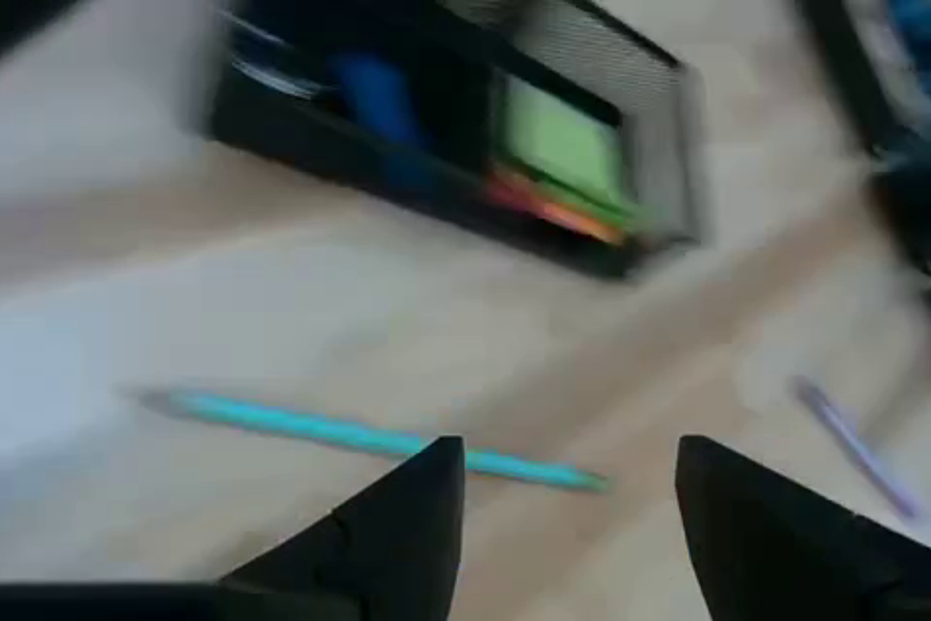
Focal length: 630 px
Prompt: how far in front of the tool tip is the teal pen at pixel [215, 409], along the approach
(in centimeters) Round it.
Response: approx. 9 cm

Prompt: Is the tool tip left of the teal pen at pixel [215, 409]?
Response: no

